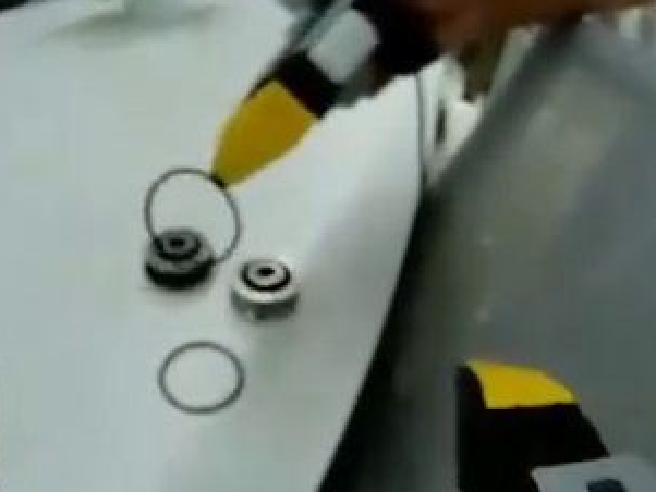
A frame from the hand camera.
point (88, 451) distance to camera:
18.2 cm
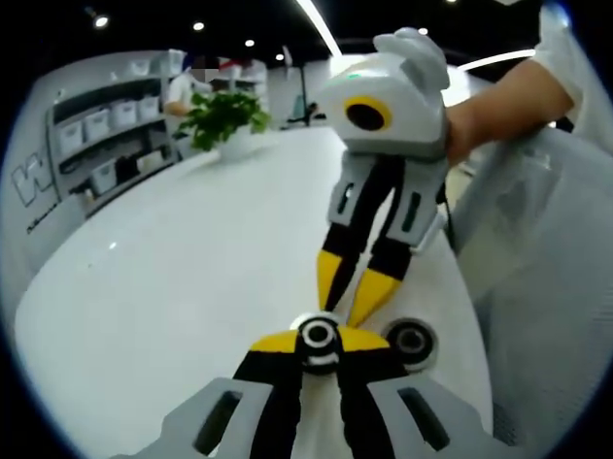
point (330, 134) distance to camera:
115.1 cm
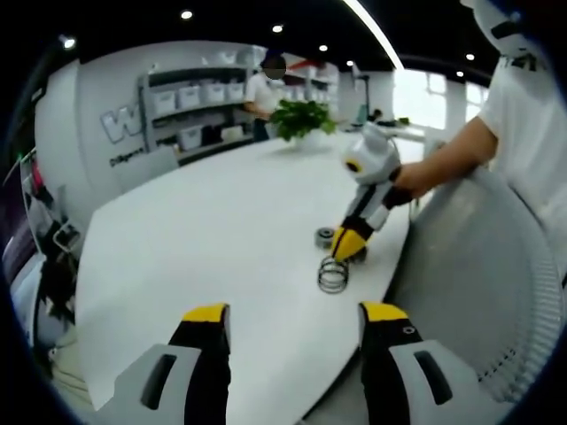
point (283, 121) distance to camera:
88.1 cm
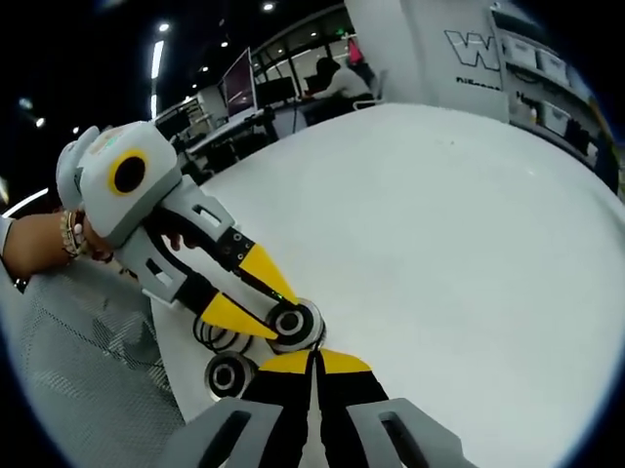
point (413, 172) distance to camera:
26.5 cm
